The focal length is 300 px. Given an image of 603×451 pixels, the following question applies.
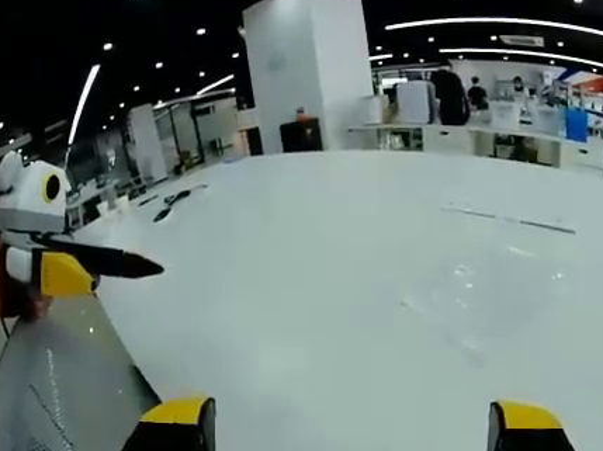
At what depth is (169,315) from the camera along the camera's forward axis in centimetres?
39.5

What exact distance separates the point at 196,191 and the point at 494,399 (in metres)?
1.211

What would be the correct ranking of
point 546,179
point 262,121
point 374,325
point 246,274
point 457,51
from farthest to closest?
point 457,51, point 262,121, point 546,179, point 246,274, point 374,325

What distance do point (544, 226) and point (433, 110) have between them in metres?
2.351

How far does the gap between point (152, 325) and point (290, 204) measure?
45.7cm

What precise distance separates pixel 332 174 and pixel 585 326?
83.4 centimetres

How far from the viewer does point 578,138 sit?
1493 mm

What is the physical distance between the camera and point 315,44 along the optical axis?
2.595m

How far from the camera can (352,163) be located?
3.554 ft

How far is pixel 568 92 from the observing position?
11.975 ft

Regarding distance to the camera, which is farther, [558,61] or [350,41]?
[558,61]

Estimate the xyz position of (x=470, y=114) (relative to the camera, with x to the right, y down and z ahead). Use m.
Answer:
(1.419, -1.029, 2.173)

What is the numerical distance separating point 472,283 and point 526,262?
107 millimetres

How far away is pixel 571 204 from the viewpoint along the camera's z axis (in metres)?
0.473

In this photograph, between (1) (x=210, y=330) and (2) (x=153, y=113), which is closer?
(1) (x=210, y=330)

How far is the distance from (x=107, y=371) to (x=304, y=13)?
328.9 cm

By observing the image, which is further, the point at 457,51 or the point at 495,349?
the point at 457,51

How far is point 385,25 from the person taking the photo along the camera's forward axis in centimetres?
434.0

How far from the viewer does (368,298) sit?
13.52 inches

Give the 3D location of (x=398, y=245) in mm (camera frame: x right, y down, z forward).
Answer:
(153, 30, 452)

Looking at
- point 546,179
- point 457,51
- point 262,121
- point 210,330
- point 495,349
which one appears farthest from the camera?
point 457,51

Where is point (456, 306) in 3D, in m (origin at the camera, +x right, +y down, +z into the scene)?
(0.173, 0.090, 0.293)

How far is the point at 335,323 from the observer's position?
314mm
